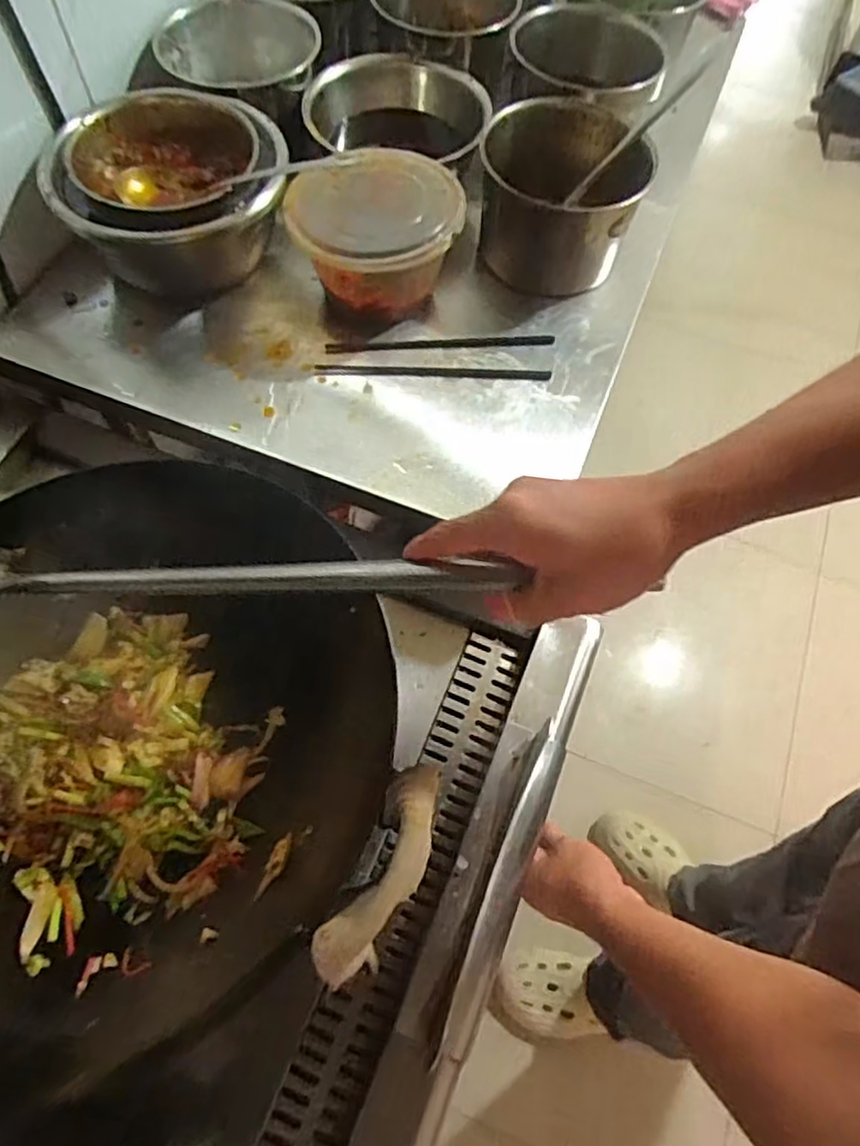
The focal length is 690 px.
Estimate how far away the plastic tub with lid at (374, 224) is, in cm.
68.5
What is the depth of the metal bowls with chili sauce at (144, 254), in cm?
69.2
